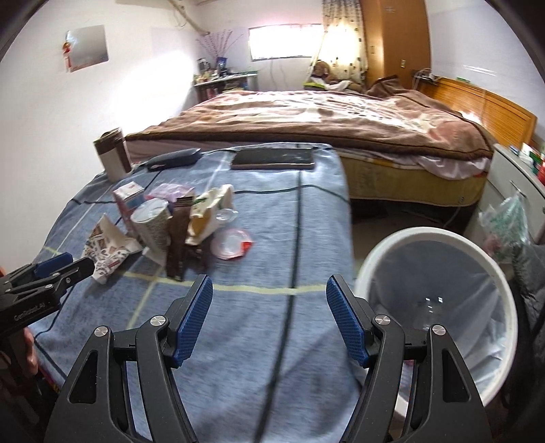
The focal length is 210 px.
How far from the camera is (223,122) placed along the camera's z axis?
0.858 meters

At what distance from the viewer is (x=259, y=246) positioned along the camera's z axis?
9.18 inches

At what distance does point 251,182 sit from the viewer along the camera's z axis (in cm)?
33.5

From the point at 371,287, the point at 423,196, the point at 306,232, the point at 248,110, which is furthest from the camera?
the point at 248,110

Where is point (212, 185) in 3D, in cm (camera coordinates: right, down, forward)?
(-9.2, -7.0, 34.7)

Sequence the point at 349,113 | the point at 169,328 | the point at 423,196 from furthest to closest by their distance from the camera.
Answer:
the point at 349,113
the point at 423,196
the point at 169,328

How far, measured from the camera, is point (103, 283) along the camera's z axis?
205 mm

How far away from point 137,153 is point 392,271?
0.950 meters

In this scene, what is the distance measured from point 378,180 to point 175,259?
0.722m

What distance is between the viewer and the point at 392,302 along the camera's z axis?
251 mm

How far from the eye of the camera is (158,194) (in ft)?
0.835

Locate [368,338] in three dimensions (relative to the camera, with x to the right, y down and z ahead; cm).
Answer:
(3.9, 4.3, 6.5)

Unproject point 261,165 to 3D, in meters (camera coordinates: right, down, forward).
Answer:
(-0.010, -0.111, 0.372)

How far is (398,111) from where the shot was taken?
3.453ft

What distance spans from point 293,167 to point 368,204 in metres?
0.781

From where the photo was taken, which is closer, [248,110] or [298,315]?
[298,315]

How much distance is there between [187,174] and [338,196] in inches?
11.36

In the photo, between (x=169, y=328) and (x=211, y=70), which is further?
(x=211, y=70)

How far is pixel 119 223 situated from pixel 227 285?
0.820 feet

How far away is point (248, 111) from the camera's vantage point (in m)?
1.043

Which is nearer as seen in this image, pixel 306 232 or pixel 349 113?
pixel 306 232

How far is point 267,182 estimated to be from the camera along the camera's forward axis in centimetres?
32.7

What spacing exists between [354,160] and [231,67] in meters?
2.601
